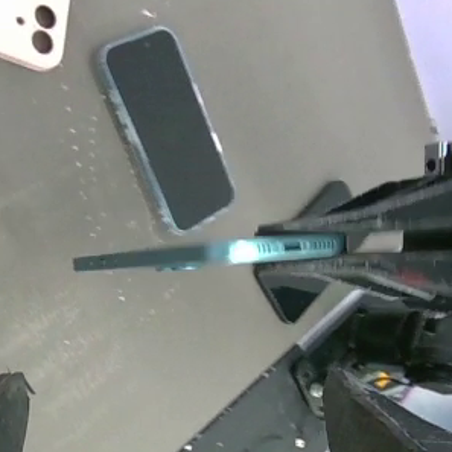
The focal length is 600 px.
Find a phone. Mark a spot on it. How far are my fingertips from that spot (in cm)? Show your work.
Where the fingertips would meet: pixel (173, 386), depth ~ 14.9 cm
Phone: pixel (155, 99), depth ~ 45.0 cm
Ahead = object depth - fingertip depth = 45.0 - 14.9 = 30.1 cm
Right of the fingertips ~ -1.1 cm
Down from the fingertips ~ -17.8 cm
Distance = sqrt(ahead**2 + right**2 + down**2) = sqrt(30.1**2 + (-1.1)**2 + (-17.8)**2) = 35.0 cm
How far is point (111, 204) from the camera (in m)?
0.443
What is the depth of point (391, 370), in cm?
56.4
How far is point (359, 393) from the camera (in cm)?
12.3
